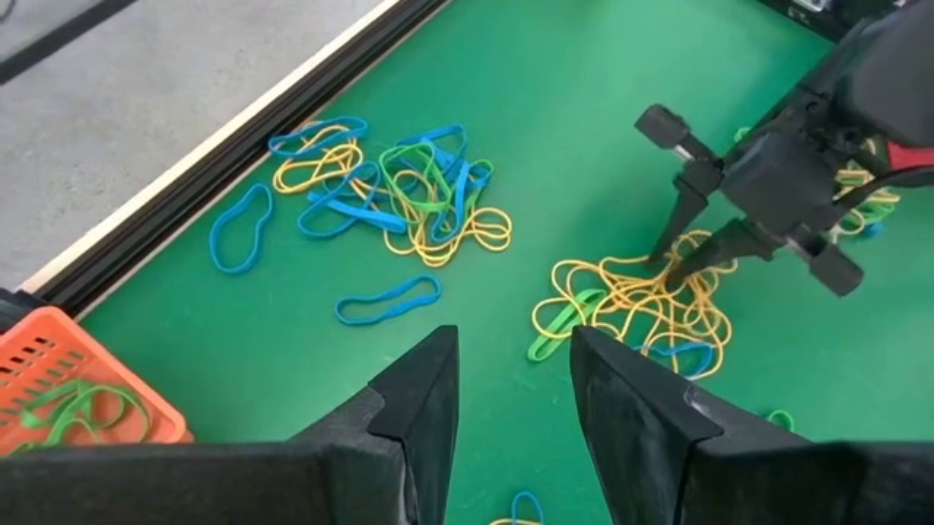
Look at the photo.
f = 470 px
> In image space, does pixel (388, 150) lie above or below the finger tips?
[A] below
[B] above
B
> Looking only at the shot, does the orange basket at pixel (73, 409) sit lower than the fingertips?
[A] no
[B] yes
B
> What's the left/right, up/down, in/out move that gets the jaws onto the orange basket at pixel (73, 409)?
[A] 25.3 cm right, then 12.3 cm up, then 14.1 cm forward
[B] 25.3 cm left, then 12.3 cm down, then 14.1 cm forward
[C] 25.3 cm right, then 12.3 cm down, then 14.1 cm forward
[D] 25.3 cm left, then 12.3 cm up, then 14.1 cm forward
B
